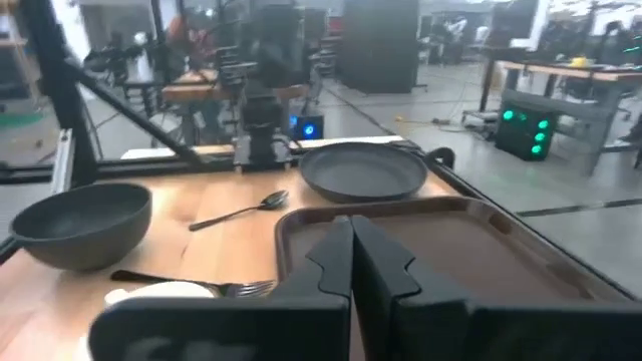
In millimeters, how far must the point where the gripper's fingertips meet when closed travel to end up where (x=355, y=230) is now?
19

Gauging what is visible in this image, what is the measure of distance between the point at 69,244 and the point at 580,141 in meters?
4.123

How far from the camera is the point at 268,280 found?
0.395 m

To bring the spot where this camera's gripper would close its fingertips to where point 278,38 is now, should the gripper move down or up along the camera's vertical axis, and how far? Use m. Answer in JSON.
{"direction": "up", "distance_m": 0.217}

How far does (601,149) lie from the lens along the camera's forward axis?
3020mm

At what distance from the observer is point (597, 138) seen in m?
3.020

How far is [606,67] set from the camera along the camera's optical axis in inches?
116.11

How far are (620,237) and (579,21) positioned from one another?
2.763 metres

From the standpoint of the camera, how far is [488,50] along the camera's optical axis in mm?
4219

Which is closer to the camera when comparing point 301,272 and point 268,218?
point 301,272

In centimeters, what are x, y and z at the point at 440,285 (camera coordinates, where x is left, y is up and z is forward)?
(-2.3, -2.0, 6.2)

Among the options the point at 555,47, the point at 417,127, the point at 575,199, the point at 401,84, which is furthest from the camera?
the point at 401,84

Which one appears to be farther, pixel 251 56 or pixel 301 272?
pixel 251 56

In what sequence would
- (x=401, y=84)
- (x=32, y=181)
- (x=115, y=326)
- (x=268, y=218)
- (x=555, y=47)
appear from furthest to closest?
(x=401, y=84) → (x=555, y=47) → (x=32, y=181) → (x=268, y=218) → (x=115, y=326)

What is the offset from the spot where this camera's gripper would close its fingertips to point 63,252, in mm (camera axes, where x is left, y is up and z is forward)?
(292, -62, 243)

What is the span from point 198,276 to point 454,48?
5.960 meters

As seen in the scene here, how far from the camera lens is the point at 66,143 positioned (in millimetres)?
608

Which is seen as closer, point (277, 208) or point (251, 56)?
point (251, 56)

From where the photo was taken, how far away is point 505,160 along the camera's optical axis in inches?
132.06

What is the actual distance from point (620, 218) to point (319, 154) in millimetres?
2711

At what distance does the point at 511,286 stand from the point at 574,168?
3.558m

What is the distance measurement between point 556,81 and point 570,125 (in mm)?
499

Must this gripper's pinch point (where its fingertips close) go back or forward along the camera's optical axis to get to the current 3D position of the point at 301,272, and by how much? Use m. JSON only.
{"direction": "back", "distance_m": 0.042}

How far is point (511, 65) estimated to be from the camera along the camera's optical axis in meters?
3.622

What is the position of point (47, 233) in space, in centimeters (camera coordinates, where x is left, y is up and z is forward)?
(35.0, -6.9, 41.3)

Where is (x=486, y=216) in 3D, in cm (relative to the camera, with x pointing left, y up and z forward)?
(-26.3, -5.9, 51.6)

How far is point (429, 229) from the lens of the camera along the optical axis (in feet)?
1.633
